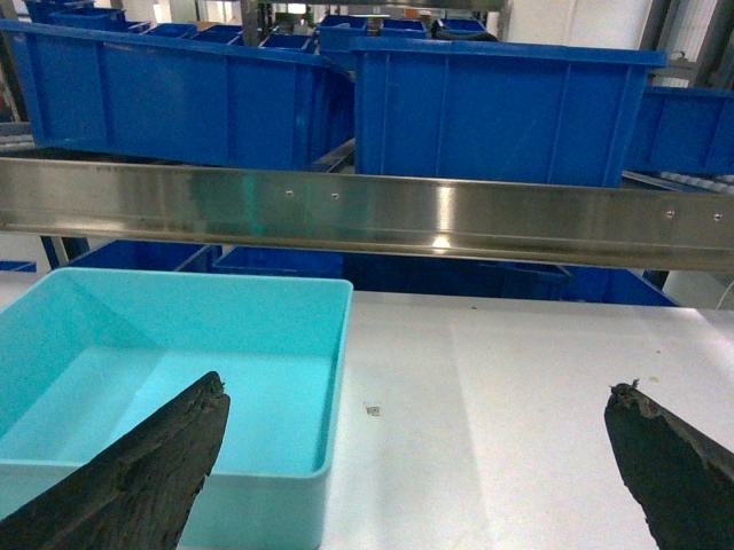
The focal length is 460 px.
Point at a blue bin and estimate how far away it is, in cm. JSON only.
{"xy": [243, 91], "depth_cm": 66.3}
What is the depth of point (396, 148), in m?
0.561
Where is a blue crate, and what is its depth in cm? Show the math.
Location: (531, 114)
Opposite edges: (357, 104), (634, 119)
Span in the image = sqrt((634 - 357)**2 + (119 - 104)**2) = 277 px
Real span ~ 32.4 cm
Distance = focal length * real span / span in the image = 460 * 32.4 / 277 = 53.8 cm
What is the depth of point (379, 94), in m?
0.536
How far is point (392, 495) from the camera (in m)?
0.386
